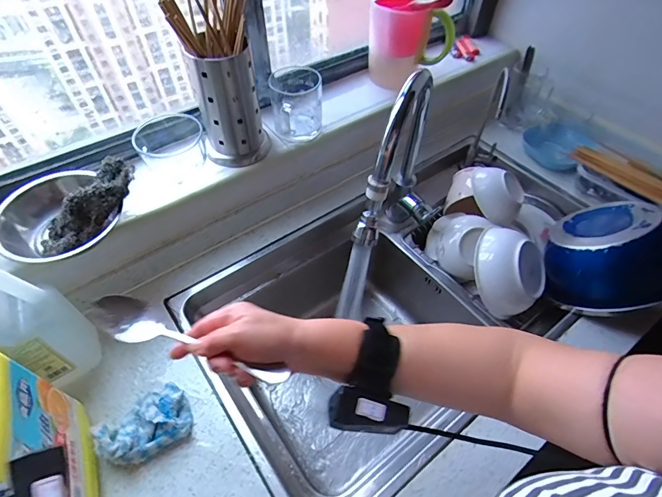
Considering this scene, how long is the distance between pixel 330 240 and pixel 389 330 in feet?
1.610

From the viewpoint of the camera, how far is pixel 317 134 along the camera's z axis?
0.742 meters

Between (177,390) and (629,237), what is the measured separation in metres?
0.690

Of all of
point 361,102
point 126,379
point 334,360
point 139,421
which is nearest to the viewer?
point 334,360

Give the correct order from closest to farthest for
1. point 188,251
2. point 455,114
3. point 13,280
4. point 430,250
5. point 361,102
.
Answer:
point 13,280 < point 188,251 < point 430,250 < point 361,102 < point 455,114

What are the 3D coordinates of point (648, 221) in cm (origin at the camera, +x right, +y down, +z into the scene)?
(48.0, -4.1, 58.8)

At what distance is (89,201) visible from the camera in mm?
547

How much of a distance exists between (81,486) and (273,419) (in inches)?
14.49

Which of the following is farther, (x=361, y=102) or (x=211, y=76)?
(x=361, y=102)

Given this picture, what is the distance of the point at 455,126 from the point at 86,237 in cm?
87.0

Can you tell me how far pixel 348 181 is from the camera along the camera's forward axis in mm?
813

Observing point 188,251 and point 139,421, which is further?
point 188,251

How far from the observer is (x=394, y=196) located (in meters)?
0.784

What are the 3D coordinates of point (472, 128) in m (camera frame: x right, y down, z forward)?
(0.359, -0.304, 0.986)

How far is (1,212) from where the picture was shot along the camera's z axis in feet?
1.718

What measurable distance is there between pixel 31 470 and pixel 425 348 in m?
0.291

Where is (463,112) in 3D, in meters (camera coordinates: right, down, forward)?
(0.331, -0.340, 0.970)

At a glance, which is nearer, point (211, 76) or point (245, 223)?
point (211, 76)

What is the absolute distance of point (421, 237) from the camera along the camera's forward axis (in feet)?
2.690

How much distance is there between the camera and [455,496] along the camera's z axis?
0.475 meters

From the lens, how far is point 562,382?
30.1 centimetres

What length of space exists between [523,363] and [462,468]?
249 millimetres

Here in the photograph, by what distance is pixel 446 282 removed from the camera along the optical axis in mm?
734
